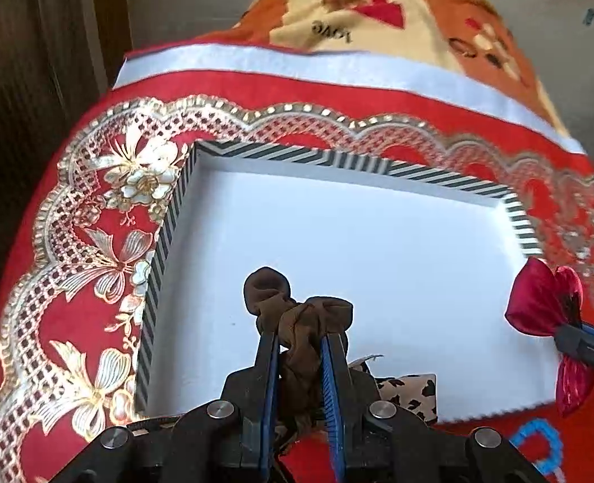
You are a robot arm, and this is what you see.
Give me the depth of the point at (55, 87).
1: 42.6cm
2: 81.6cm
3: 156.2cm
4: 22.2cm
1: 42.6cm
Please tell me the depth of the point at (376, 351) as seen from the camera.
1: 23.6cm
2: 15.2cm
1: 23.6cm
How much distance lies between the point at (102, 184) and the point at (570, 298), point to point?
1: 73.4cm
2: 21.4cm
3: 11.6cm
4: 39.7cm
4: 39.7cm
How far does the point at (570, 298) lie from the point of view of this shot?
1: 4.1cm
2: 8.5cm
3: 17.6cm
3: 17.6cm
